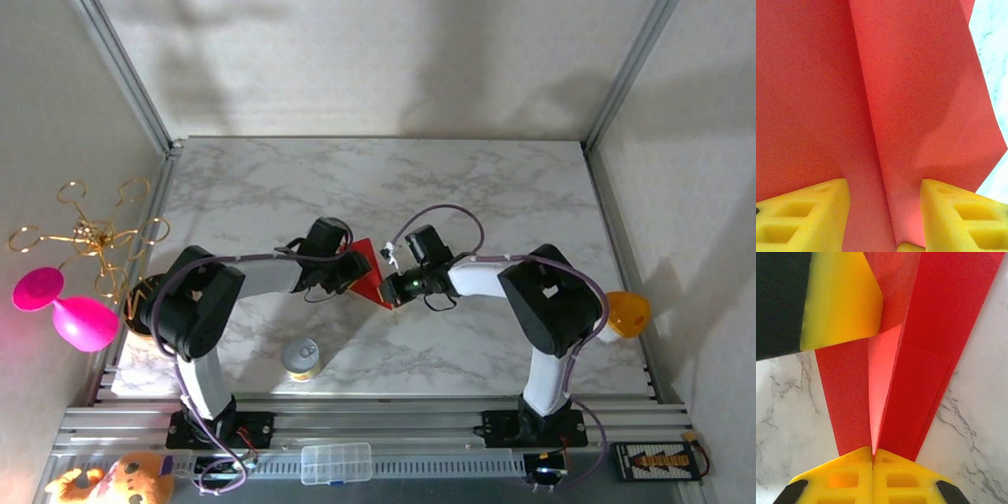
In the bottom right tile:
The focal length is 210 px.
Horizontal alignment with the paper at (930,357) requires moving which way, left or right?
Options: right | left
right
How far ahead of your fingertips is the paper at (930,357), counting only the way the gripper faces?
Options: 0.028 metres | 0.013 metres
0.013 metres
